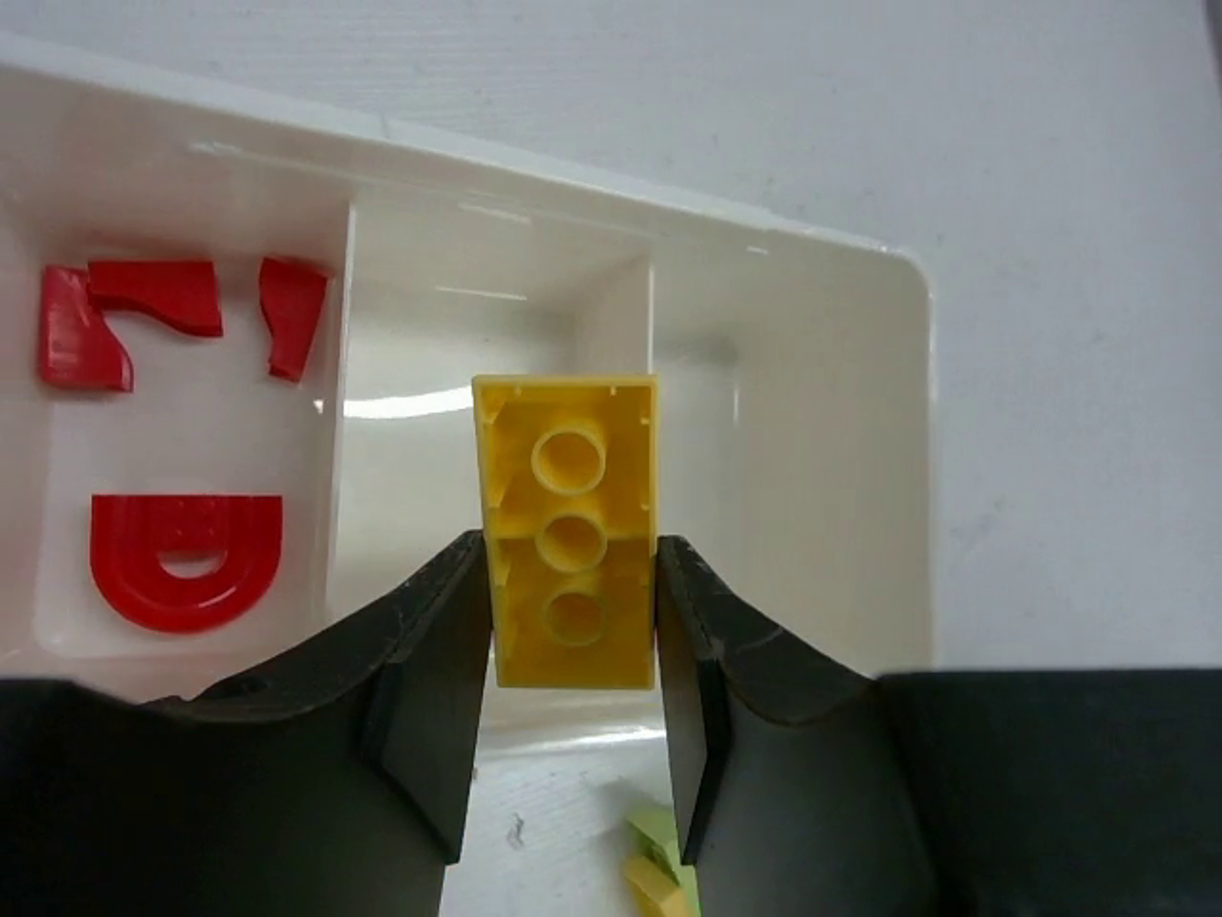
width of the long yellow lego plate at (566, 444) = 0.031 m
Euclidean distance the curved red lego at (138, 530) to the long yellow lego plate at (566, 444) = 0.144 m
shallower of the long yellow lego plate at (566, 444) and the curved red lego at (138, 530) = the long yellow lego plate
